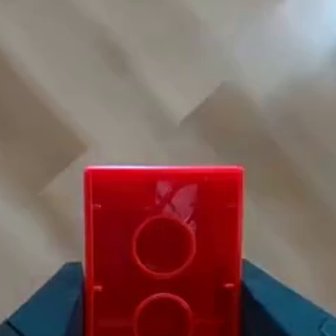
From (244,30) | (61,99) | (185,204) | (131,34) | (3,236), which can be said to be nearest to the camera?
(185,204)

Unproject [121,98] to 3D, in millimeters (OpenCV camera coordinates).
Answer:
(-23, -33, 222)

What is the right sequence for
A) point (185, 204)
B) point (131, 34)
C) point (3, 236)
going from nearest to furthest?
1. point (185, 204)
2. point (3, 236)
3. point (131, 34)

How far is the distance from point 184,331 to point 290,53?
0.684 feet

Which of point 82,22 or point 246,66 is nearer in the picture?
point 82,22

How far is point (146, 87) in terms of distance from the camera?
229 millimetres

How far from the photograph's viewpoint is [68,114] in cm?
21.1

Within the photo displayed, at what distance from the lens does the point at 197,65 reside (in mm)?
242

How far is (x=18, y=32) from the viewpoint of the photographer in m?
0.21

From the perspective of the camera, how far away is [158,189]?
3.58 inches

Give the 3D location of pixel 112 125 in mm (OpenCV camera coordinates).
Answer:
(-26, -20, 218)

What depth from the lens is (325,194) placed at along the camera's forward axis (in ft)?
0.83

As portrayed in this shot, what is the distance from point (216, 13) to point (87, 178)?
0.19 m

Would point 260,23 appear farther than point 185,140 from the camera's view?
Yes

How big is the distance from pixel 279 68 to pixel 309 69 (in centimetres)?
1.9

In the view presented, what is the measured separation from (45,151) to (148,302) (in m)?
0.13

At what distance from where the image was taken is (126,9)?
23.4cm

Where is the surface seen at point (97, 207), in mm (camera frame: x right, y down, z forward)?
(-14, 8, 89)

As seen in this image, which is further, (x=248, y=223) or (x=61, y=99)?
(x=248, y=223)

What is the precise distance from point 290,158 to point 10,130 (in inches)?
5.54

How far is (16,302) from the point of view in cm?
18.4

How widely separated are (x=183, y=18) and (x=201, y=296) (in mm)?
185

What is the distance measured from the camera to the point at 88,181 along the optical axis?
0.295 ft
